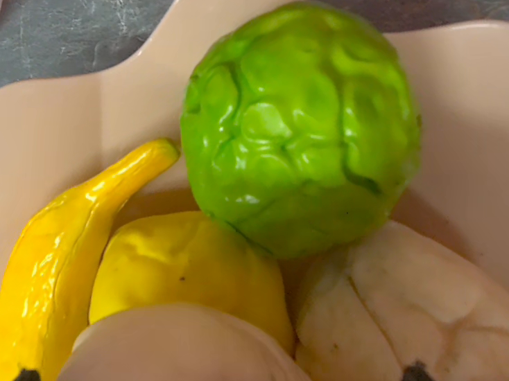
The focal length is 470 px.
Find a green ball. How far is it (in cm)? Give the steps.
Position in the image: (302, 118)
Edges: (256, 17), (339, 243)
Size in pixels = √((339 − 256)² + (243 − 17)²) = 241 px
Real size ≈ 6.2 cm
Depth = focal length × real size ÷ size in pixels = 470 × 6.2 ÷ 241 = 12.1 cm
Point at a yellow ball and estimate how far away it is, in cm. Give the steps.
Position in the image: (173, 257)
Edges: (102, 260), (283, 287)
Size in pixels = √((283 − 102)² + (287 − 260)²) = 183 px
Real size ≈ 5.9 cm
Depth = focal length × real size ÷ size in pixels = 470 × 5.9 ÷ 183 = 15.2 cm
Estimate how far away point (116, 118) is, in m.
0.181
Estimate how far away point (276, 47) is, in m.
0.115
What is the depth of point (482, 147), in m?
0.153
